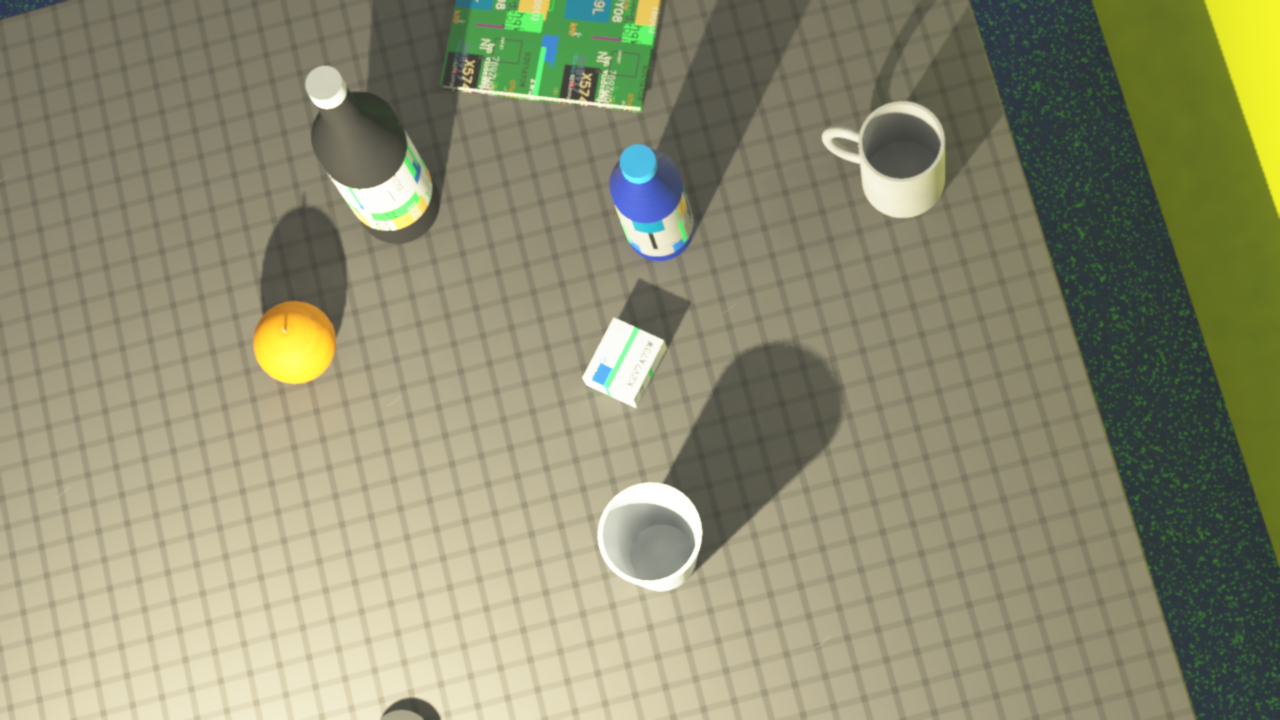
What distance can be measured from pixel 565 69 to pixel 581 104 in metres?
0.035

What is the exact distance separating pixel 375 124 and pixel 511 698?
507 millimetres

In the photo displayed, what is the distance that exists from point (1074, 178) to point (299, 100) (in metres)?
1.028

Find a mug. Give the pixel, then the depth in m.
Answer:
(896, 157), 2.341 m

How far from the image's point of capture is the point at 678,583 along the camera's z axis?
7.346ft

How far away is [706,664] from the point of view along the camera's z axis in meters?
2.242

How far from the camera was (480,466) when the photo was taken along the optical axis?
2.313 metres

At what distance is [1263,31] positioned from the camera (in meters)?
2.263

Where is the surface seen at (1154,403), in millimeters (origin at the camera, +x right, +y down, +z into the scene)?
(583, 49, 2960)

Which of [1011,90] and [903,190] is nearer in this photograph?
[903,190]

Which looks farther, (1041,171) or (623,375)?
(1041,171)

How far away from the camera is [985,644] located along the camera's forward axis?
2.220 m

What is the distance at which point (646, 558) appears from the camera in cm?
226.9

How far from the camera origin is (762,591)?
225.4 centimetres

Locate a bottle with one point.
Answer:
(651, 203)

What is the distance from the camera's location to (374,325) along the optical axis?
7.740 ft

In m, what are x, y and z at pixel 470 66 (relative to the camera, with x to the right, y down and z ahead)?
(-0.156, -0.270, 2.405)

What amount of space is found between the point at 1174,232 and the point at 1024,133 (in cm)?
21.8

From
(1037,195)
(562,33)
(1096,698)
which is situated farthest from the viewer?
(1037,195)
